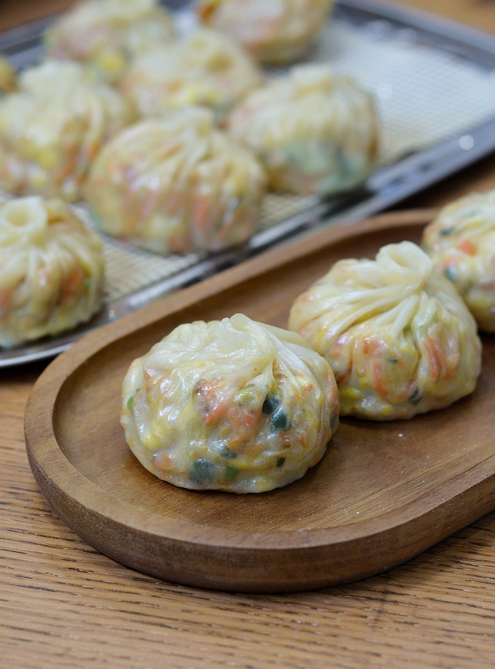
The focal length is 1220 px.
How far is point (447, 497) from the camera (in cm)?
35.4
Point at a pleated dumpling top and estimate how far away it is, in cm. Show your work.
Pixel: (391, 334)
Edges: (321, 279), (468, 394)
Size in the image = sqrt((468 - 321)^2 + (394 - 279)^2) = 187 px
True size: about 6.0 cm
Depth = focal length * true size / size in the image = 1220 * 6.0 / 187 = 39.1 cm
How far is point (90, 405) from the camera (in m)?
0.399
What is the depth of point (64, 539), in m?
0.369
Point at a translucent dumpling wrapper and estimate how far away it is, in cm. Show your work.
Pixel: (228, 406)
Edges: (122, 408), (337, 404)
Size in the image = sqrt((337 - 122)^2 + (408 - 404)^2) = 215 px
True size: about 6.4 cm
Depth = focal length * true size / size in the image = 1220 * 6.4 / 215 = 36.3 cm
